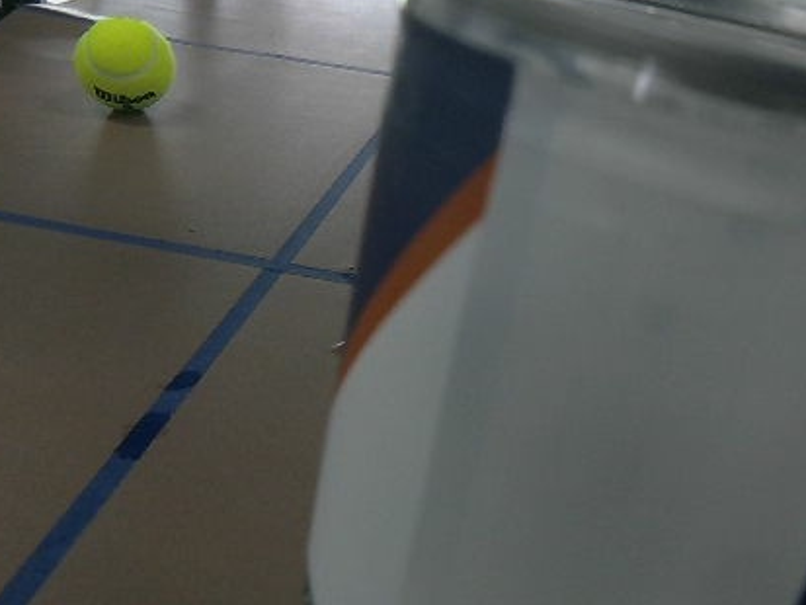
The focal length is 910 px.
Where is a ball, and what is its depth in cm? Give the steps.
Location: (123, 57)
Edge pixels: (91, 95), (157, 29)
Size in pixels = √((157 - 91)² + (95 - 29)²) = 93 px
Physical size ≈ 6.7 cm
Depth = focal length × physical size / size in pixels = 910 × 6.7 / 93 = 65.6 cm
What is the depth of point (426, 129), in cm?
12.5
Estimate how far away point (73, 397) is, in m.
0.368
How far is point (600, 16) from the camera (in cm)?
11.4
